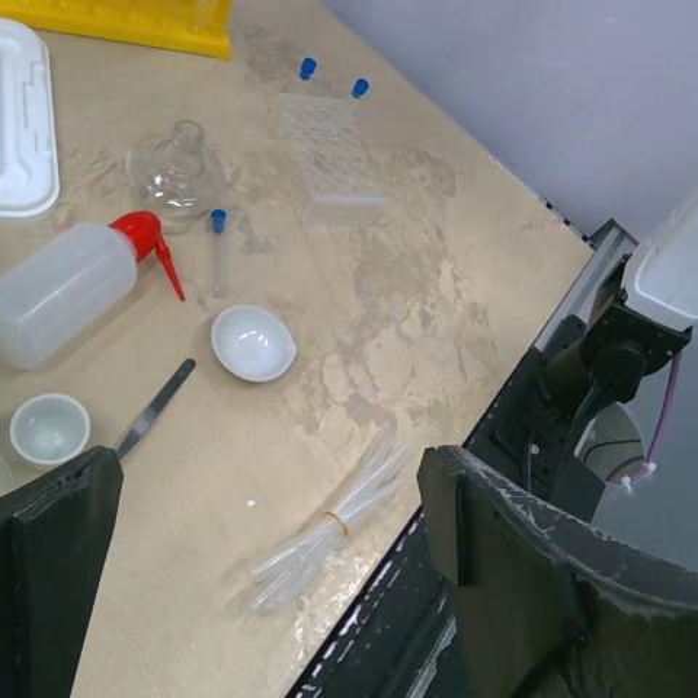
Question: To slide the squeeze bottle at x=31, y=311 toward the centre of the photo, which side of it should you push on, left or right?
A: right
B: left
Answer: B

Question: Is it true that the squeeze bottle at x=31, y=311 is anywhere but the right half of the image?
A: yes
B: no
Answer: A

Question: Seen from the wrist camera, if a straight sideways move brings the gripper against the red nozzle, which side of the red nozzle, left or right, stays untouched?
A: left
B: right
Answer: A

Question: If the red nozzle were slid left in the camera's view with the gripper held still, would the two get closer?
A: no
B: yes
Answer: A

